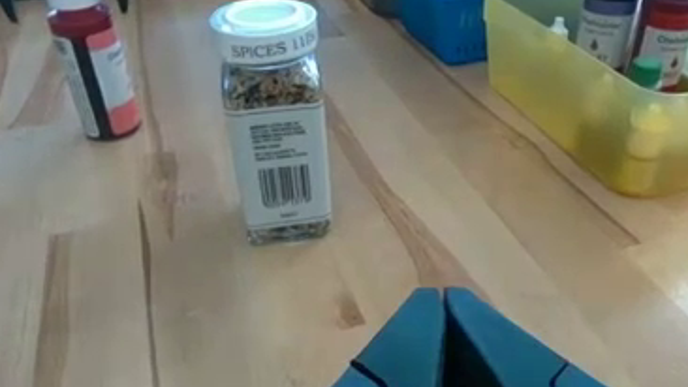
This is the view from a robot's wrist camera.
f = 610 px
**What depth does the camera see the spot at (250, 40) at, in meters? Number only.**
0.246

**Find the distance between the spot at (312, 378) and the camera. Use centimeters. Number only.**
23.8

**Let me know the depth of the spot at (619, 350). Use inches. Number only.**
9.4

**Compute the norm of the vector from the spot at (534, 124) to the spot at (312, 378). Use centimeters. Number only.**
23.5

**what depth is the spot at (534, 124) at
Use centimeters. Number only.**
39.1

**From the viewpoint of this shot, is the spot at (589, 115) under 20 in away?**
yes

